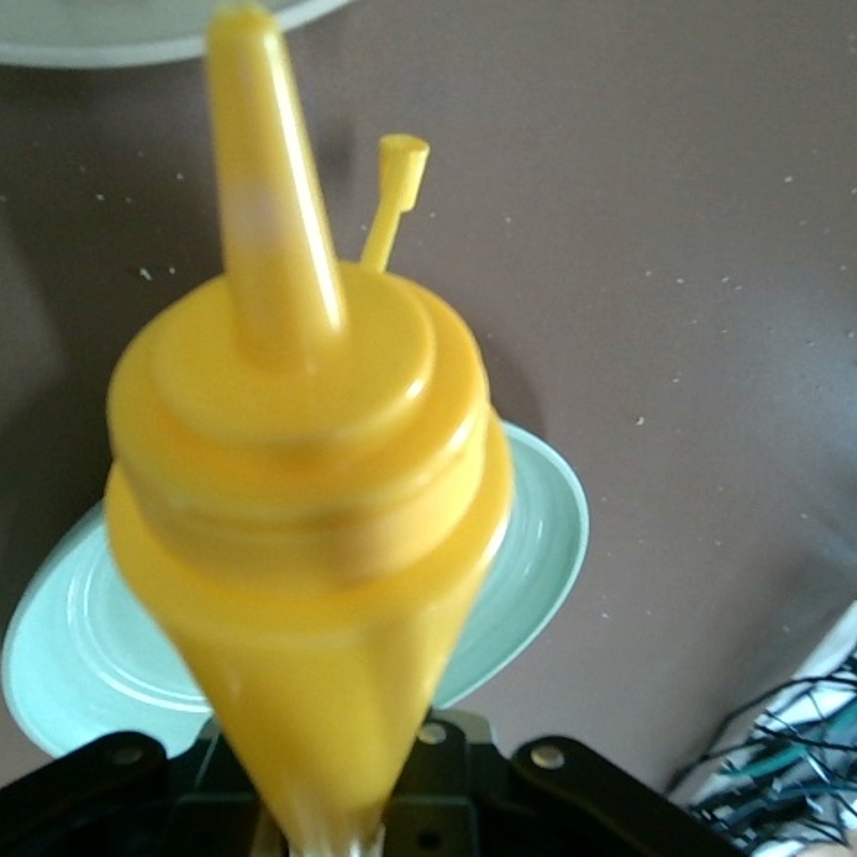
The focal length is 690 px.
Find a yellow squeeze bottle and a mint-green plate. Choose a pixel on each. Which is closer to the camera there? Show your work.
Yellow squeeze bottle: pixel (309, 482), depth ≈ 8.8 cm
Mint-green plate: pixel (91, 670), depth ≈ 23.7 cm
Comparison: 8.8 < 23.7
Closer to the camera: yellow squeeze bottle
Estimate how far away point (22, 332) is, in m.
0.17
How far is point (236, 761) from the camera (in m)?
0.11
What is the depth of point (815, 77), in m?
0.20
